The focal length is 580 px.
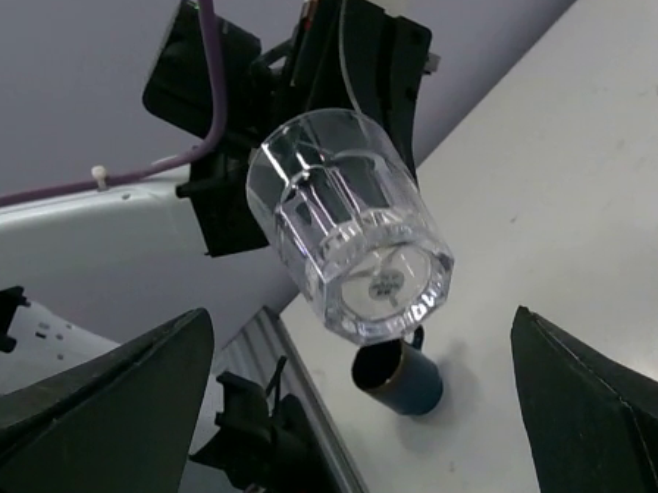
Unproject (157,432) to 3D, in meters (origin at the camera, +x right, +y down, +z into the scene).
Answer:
(-0.034, 0.037, 0.117)

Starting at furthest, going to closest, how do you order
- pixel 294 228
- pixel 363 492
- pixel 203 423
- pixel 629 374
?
pixel 363 492 → pixel 203 423 → pixel 294 228 → pixel 629 374

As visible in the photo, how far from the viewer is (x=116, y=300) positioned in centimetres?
81.4

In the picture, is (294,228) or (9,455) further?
(294,228)

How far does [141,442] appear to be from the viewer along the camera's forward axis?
11.0 centimetres

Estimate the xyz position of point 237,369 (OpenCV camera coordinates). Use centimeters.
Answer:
(-13.1, 17.7, 84.6)

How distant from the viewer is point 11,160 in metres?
0.70

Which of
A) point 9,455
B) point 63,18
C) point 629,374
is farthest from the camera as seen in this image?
point 63,18

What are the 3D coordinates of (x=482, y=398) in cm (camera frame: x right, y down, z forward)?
(14.7, 14.6, 54.0)

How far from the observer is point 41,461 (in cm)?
8.0

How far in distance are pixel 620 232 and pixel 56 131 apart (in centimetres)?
63.8

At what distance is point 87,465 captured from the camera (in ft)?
0.30

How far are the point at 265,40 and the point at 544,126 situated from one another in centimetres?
36.6

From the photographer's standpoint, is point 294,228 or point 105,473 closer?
point 105,473

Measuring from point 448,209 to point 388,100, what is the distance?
0.47 meters

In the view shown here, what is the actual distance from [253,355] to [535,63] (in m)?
0.57

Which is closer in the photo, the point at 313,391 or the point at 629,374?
the point at 629,374

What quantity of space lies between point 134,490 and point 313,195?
0.370ft

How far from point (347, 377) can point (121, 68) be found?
45.2 cm

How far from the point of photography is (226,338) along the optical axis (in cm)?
89.9

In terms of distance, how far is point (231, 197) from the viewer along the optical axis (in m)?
0.38

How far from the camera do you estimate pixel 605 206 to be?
56.5 cm

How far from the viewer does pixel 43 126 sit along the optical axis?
27.62 inches
